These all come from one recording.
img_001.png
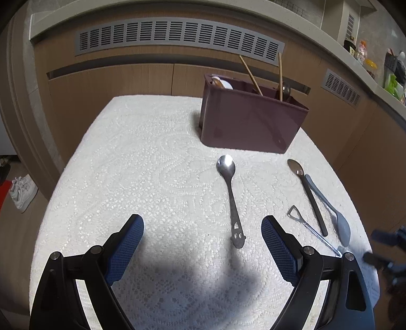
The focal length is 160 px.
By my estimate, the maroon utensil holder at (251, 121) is 242 mm from the camera.
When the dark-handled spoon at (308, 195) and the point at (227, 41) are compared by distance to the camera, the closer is the dark-handled spoon at (308, 195).
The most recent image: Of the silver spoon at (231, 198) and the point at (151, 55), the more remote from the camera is the point at (151, 55).
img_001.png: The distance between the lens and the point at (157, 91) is 412 mm.
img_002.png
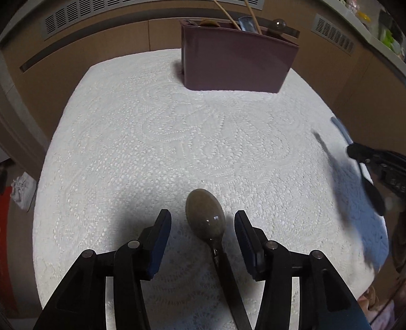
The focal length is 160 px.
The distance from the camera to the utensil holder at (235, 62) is 199 mm.
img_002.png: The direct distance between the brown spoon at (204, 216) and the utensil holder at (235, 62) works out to 208 mm.
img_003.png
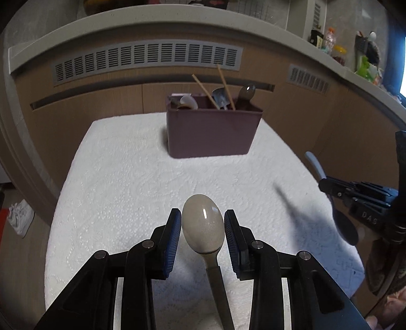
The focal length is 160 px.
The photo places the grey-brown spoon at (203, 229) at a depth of 111 mm.
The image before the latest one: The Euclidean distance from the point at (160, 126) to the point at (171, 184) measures 79 mm.
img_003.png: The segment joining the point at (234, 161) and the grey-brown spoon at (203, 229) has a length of 239 mm.
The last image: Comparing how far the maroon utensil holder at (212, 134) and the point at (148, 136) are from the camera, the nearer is the maroon utensil holder at (212, 134).
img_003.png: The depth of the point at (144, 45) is 327 mm.
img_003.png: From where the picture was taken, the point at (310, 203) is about 268 mm away.
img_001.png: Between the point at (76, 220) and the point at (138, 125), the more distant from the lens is the point at (138, 125).
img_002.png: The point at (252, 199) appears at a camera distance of 150 mm.
